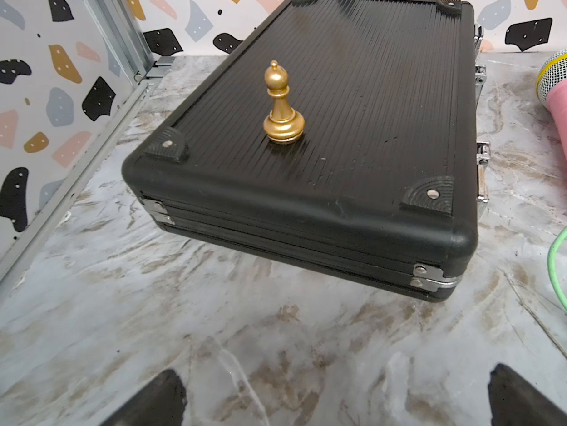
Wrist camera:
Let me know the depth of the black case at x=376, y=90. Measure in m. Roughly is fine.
Approximately 0.21 m.
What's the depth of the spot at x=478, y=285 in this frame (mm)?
174 mm.
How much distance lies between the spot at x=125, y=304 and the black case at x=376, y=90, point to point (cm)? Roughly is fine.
That's roughly 22 cm.
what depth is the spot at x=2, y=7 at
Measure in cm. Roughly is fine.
The camera is 32 cm from the spot at x=2, y=7.
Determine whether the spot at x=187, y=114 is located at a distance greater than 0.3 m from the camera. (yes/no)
No
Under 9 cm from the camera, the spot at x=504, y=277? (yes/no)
No
